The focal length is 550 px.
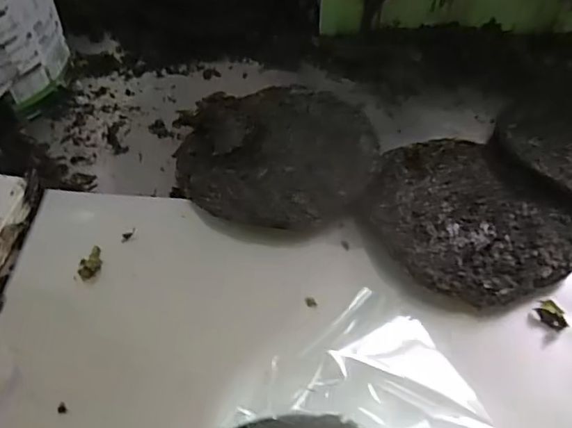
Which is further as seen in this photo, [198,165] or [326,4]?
[326,4]

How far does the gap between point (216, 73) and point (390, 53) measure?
0.717ft

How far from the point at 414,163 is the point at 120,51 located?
396 millimetres

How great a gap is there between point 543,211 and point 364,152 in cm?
17.7

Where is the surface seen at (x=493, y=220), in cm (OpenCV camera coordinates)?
(19.5, 0.6, 51.7)

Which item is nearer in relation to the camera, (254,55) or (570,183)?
(570,183)

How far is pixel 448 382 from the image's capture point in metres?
0.395

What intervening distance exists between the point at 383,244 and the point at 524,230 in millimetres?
137

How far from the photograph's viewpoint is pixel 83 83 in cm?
66.3

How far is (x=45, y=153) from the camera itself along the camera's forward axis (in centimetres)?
58.3

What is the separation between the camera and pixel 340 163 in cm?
54.2

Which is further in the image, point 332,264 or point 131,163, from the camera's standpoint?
point 131,163

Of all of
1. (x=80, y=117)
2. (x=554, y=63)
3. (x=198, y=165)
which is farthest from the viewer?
(x=554, y=63)

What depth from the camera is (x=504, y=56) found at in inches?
27.34

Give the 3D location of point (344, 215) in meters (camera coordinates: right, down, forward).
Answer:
(0.054, 0.002, 0.503)

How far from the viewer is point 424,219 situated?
51.1cm

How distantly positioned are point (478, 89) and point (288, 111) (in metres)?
0.240

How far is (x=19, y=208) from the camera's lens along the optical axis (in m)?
0.524

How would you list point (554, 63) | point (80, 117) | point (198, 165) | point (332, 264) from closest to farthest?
point (332, 264) < point (198, 165) < point (80, 117) < point (554, 63)

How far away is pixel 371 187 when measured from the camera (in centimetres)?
52.3

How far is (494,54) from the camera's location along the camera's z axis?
0.695 metres

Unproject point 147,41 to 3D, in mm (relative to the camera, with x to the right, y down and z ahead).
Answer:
(-177, -221, 706)

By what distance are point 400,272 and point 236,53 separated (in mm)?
380
